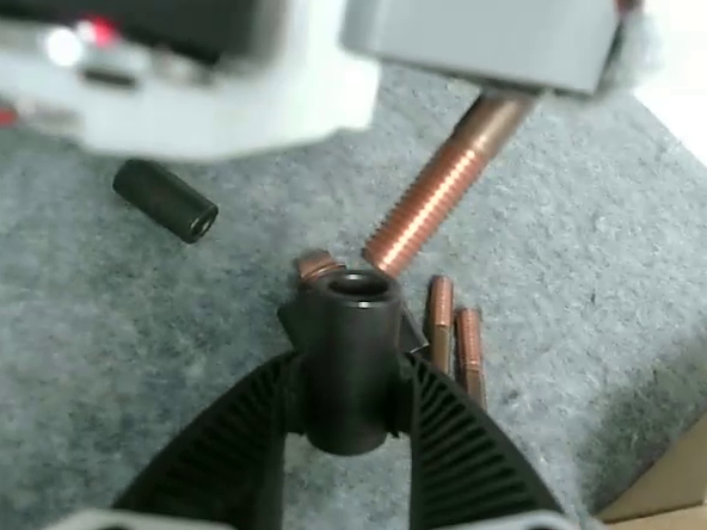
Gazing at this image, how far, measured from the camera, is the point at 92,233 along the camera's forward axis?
189mm

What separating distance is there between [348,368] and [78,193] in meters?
0.14

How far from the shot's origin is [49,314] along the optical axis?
0.17m

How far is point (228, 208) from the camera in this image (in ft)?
0.70

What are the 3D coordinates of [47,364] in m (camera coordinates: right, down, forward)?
(-0.090, 0.029, 0.163)

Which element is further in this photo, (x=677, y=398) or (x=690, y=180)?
(x=690, y=180)

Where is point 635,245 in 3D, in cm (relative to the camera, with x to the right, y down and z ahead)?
(16.3, -1.1, 30.4)

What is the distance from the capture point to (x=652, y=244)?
0.31m

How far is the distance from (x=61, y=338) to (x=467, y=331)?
0.14m

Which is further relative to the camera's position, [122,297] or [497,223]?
[497,223]

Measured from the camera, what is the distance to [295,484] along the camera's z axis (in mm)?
169

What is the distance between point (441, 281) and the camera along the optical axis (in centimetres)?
22.7

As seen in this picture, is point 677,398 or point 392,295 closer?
point 392,295

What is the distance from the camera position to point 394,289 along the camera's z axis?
0.12m

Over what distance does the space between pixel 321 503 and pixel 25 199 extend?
140 mm

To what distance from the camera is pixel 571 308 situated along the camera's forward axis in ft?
0.84

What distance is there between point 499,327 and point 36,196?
185 mm
